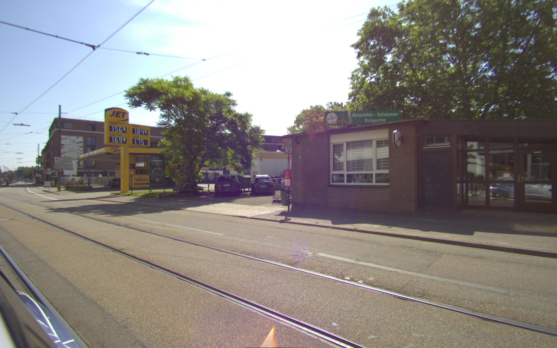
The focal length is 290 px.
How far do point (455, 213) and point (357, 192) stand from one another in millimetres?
3576

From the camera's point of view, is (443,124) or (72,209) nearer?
(443,124)

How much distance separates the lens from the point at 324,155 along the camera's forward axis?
1325 centimetres

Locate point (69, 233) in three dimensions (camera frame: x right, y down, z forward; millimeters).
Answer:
(-5833, 1670, 8246)

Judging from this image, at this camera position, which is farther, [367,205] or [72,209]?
[72,209]

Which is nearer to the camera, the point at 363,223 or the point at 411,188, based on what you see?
the point at 363,223

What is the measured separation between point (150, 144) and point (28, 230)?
2205 cm

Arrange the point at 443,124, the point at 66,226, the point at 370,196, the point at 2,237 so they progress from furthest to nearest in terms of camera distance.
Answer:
the point at 370,196 → the point at 443,124 → the point at 66,226 → the point at 2,237

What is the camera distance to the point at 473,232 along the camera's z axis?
754 centimetres

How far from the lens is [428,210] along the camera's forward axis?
10619 mm

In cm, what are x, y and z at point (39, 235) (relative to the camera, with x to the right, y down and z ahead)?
(-630, 162, 777)

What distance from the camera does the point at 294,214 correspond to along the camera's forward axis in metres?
11.8

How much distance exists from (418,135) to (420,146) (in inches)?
16.2

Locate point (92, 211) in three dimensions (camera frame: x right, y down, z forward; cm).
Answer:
(-881, 182, 1400)

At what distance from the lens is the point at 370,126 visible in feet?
37.8

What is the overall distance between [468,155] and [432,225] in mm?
4024

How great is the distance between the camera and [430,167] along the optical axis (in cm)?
1070

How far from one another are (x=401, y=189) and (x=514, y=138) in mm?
4067

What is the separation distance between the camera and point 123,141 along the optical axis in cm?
2781

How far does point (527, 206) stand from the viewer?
9.77 meters

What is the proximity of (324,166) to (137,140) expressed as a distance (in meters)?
22.4

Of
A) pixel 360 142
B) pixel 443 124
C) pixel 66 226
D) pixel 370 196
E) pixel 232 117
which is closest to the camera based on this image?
pixel 66 226

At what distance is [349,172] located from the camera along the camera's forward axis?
1291 cm
